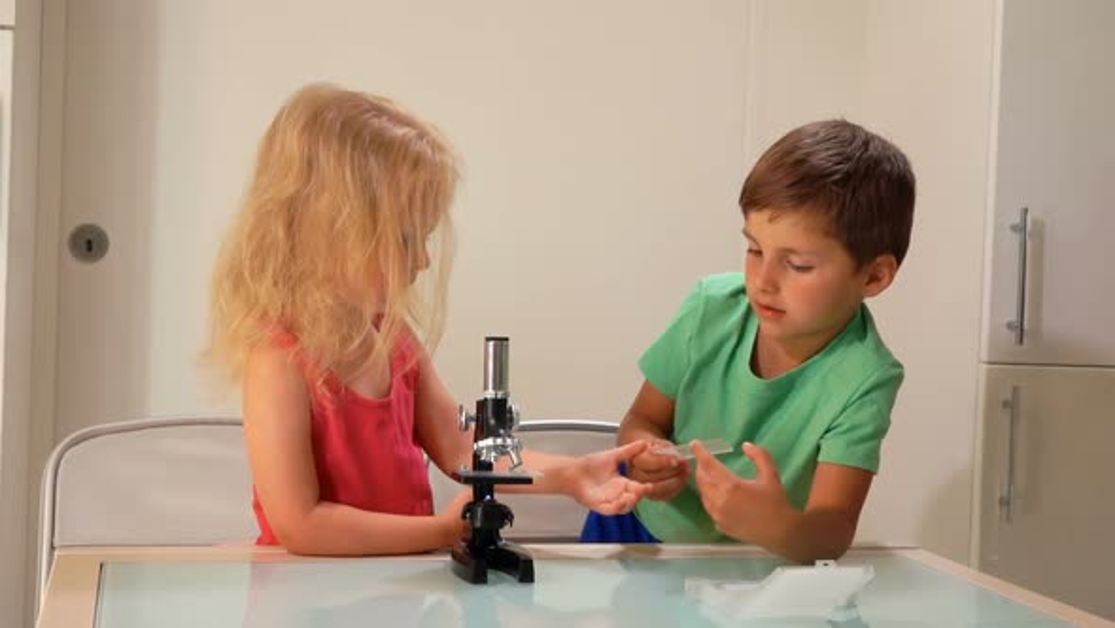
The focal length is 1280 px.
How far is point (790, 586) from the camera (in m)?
0.955
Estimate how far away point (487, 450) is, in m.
1.044
